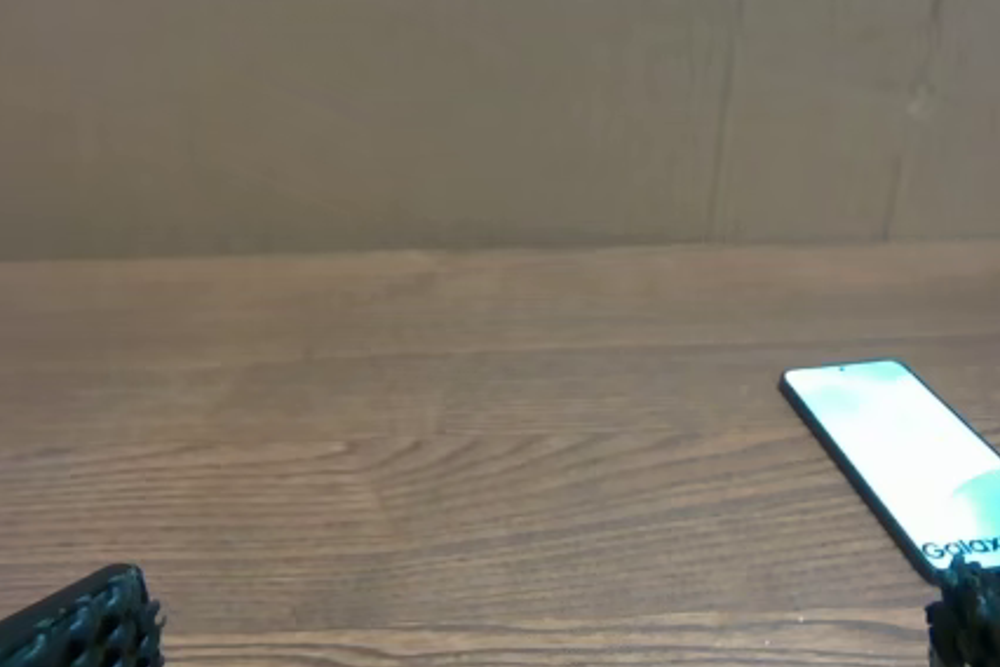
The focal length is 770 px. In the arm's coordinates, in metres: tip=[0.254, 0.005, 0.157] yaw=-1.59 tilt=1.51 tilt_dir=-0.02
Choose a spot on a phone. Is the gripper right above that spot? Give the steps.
Phone: at (951, 499)
Spot straight below the gripper: below the image
Error right in the image ≈ 0.194 m
Error up in the image ≈ 0.199 m
Image right, in the arm's axes = (cos(yaw), sin(yaw)) = (cos(-1.59), sin(-1.59)) = (-0.019, -1.000)
Image up, in the arm's axes = (-sin(yaw), cos(yaw)) = (1.000, -0.019)
Move = error right · image right + error up · image up = 0.194 · (-0.019, -1.000) + 0.199 · (1.000, -0.019) = (0.195, -0.198) m
New position = tip + move = (0.254, 0.005) + (0.195, -0.198) = (0.449, -0.193) m
Length of the move = √(0.195² + (-0.198)²) = 0.278 m
Lined up (within 0.02 m)? 0.278 ≥ 0.02, so no
